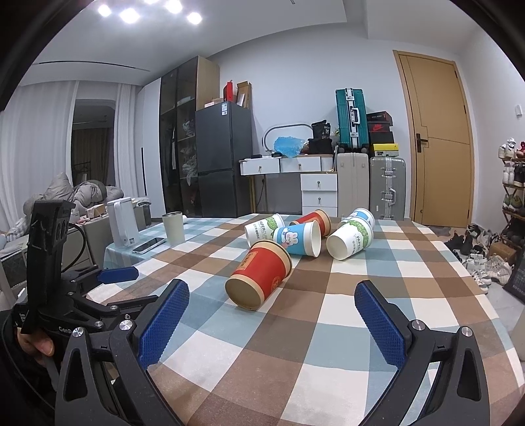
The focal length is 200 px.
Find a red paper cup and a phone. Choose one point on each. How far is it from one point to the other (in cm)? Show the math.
Red paper cup: at (266, 263), depth ≈ 27.6 cm
Phone: at (144, 247), depth ≈ 76.2 cm
Gap in the image plane ≈ 55.6 cm
Depth gap = 76.2 - 27.6 = 48.6 cm
Straight-line distance = √(gap in the image plane² + depth gap²) = √(55.6² + 48.6²) = 73.8 cm
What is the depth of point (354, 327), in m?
0.21
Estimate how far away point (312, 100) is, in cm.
207.6
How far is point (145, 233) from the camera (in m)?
0.99
